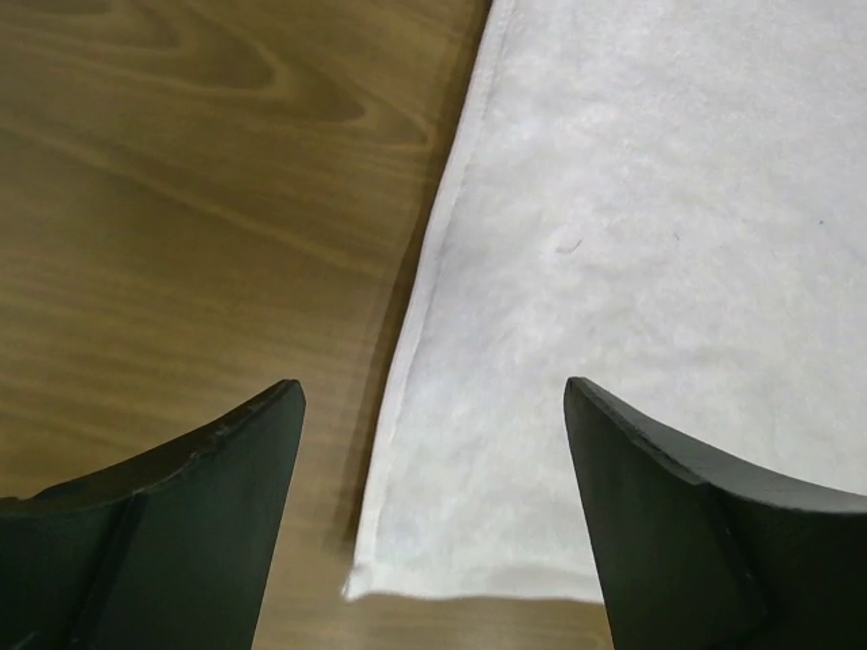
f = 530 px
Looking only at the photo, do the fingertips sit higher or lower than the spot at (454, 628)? The fingertips are higher in the photo.
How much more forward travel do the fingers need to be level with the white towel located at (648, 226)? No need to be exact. About 11 cm along the axis.
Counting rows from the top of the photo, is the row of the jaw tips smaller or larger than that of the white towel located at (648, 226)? The row number is larger for the jaw tips.
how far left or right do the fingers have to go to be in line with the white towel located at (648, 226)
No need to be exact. 10 cm right, roughly.
